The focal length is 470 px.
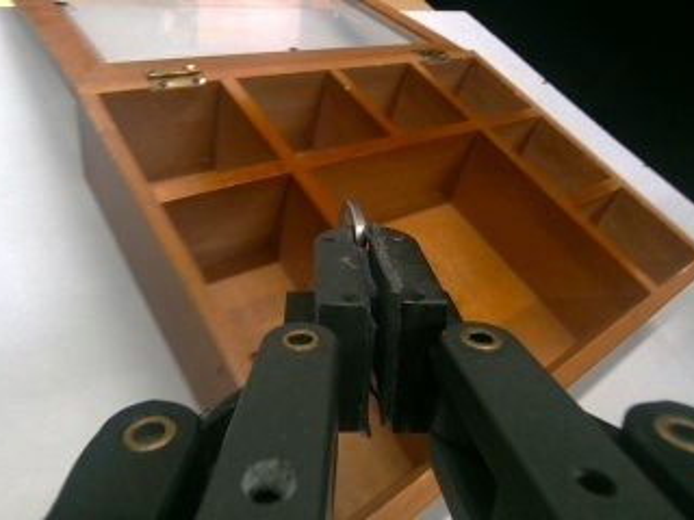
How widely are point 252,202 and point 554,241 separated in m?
0.160

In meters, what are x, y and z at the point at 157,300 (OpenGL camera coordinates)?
(-0.073, -0.015, -0.175)

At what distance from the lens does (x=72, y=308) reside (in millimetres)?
177

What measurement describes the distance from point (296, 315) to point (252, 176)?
106mm

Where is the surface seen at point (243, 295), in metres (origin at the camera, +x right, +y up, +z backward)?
(-0.046, -0.016, -0.205)

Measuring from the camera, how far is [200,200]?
0.171m

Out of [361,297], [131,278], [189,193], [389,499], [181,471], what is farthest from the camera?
[131,278]

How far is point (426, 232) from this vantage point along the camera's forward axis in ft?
0.898

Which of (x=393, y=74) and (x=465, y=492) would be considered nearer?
(x=465, y=492)

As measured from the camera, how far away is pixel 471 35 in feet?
1.605

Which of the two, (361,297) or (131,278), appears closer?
(361,297)

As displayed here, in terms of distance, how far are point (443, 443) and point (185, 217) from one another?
5.14 inches

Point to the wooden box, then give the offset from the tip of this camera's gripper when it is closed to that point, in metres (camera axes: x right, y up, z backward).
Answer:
[178,315], offset (-0.059, -0.017, -0.046)

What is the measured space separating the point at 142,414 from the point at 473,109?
32.6 cm

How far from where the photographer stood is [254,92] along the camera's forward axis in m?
0.232

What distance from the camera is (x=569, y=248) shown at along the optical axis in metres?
0.249

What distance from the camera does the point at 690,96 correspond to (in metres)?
0.888

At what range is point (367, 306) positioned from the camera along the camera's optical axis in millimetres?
79
